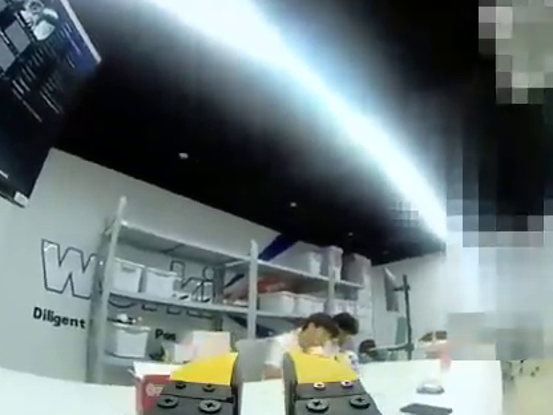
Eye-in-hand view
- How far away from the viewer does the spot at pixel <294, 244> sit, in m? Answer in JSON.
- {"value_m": 4.6}
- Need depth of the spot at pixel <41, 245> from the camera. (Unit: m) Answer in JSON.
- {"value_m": 1.9}
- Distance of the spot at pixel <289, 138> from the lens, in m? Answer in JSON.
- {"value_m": 2.6}
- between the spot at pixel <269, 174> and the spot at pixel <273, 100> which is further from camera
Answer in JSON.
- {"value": "spot at pixel <269, 174>"}
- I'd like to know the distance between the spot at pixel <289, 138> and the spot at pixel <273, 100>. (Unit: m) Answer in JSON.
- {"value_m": 0.5}
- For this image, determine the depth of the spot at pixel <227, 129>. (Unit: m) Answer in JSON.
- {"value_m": 2.4}
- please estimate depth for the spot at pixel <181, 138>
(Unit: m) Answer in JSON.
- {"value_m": 2.5}
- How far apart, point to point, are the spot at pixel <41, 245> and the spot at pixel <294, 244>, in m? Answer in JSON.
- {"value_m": 3.6}
